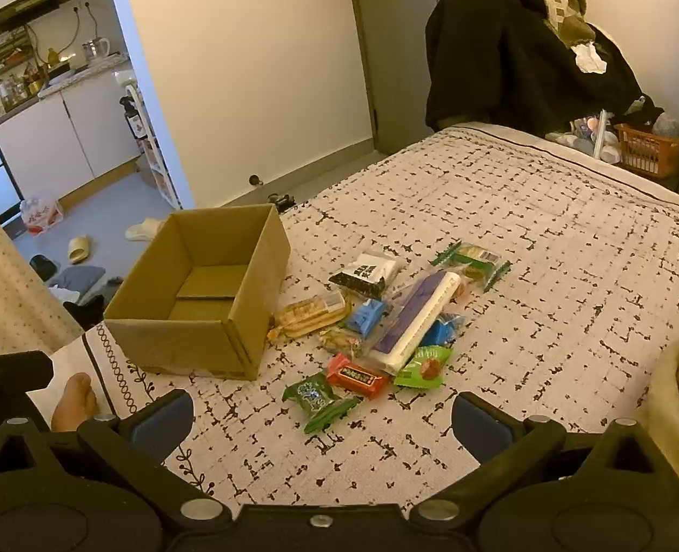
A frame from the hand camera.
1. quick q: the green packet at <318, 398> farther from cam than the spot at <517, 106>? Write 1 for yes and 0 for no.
0
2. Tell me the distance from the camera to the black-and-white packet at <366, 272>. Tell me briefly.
About 46.5 cm.
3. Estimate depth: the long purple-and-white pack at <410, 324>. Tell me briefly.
36.4 cm, roughly.
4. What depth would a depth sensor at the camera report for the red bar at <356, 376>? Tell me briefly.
36.8 cm, roughly.
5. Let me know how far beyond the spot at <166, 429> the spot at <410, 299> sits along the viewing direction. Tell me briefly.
Around 29.6 cm, I think.
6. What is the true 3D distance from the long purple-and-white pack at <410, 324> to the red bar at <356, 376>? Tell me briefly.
Approximately 6.9 cm.
